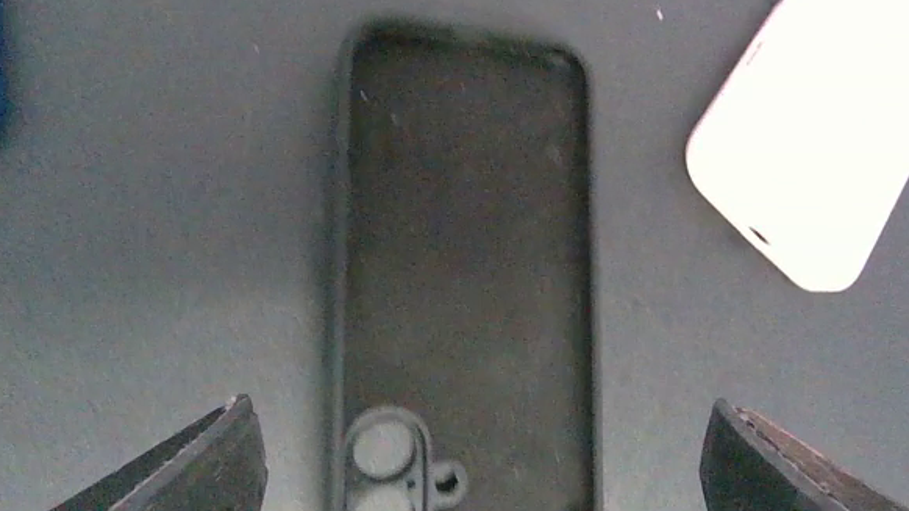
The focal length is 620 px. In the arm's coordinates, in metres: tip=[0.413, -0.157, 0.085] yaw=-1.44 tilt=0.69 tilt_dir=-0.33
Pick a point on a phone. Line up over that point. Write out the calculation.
Phone: at (806, 147)
Where the gripper would land: (389, 394)
Error right in the image ≈ 0.140 m
Error up in the image ≈ 0.079 m
Image right, in the arm's axes = (cos(yaw), sin(yaw)) = (cos(-1.44), sin(-1.44)) = (0.130, -0.991)
Image up, in the arm's axes = (-sin(yaw), cos(yaw)) = (0.991, 0.130)
Move = error right × image right + error up × image up = 0.140 × (0.130, -0.991) + 0.079 × (0.991, 0.130) = (0.096, -0.128) m
Goal = tip + move = (0.413, -0.157) + (0.096, -0.128) = (0.509, -0.285) m
Length of the move = √(0.096² + (-0.128)²) = 0.160 m
Lined up before the move (within 0.02 m)? 0.160 ≥ 0.02, so no
